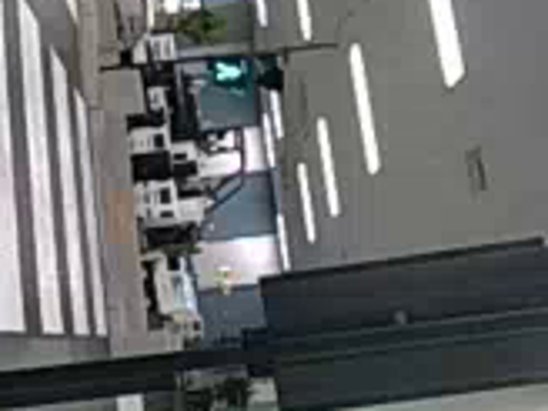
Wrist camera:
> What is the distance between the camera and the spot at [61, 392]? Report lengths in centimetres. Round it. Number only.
167
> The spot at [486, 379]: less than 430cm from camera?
yes
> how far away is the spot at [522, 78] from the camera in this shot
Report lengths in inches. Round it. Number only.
155
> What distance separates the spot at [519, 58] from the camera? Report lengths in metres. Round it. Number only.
3.94
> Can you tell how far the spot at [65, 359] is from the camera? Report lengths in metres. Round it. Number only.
4.72
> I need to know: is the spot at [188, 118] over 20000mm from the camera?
no
